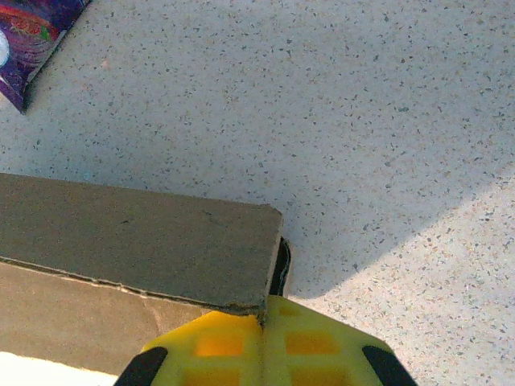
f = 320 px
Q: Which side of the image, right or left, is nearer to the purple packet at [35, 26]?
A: Left
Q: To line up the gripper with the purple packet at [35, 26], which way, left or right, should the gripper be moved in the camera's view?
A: Left
